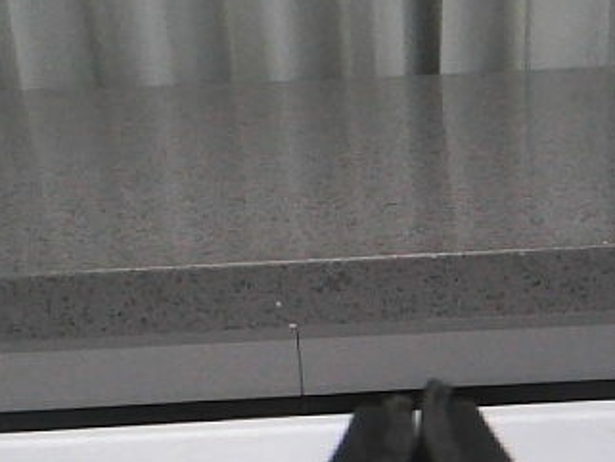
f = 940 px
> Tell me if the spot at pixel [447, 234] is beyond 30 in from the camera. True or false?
False
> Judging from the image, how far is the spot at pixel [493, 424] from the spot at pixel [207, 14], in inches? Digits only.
29.0
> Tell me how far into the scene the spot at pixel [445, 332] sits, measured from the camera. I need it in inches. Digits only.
20.8
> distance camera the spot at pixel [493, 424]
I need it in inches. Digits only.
20.6
